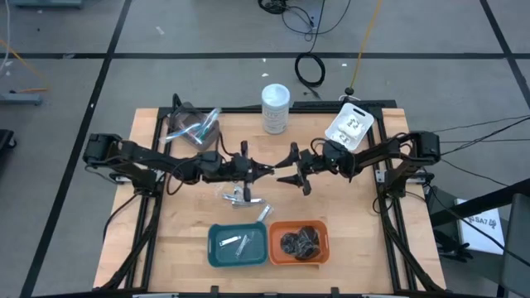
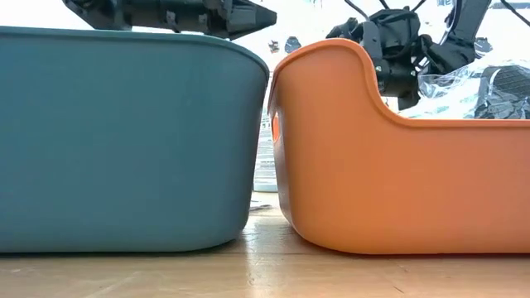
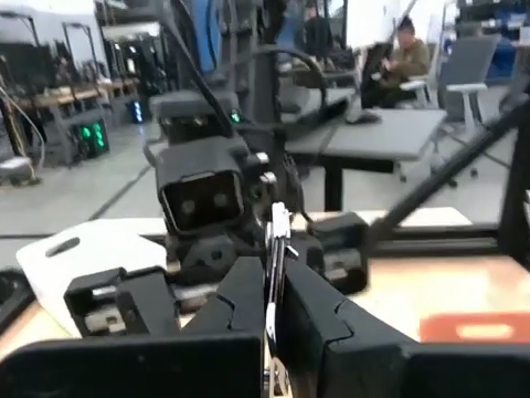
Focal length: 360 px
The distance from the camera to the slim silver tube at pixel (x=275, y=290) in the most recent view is 0.09 meters.
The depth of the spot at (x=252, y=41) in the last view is 0.35 meters.
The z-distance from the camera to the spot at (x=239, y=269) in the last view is 0.09 meters.
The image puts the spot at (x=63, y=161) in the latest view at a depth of 4.22 meters.
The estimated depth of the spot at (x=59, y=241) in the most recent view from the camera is 0.53 meters.
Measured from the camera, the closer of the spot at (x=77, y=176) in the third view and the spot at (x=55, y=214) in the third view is the spot at (x=55, y=214) in the third view.
